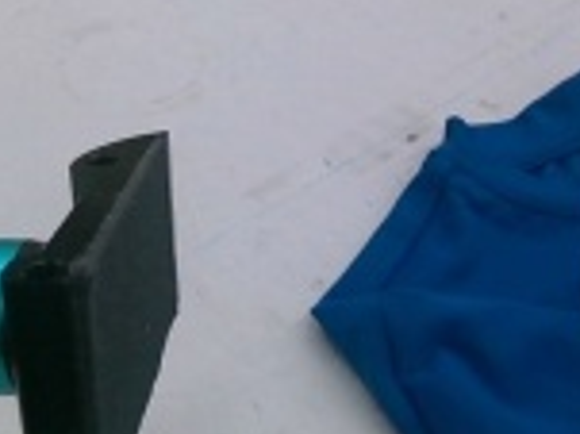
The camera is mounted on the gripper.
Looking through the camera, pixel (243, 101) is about 10.9 in away.
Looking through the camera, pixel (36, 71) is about 11.4 in away.
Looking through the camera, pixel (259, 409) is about 7.7 in away.
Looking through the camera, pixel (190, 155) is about 10.1 in away.
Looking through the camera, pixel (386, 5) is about 12.6 in away.
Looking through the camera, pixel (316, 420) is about 7.6 in away.
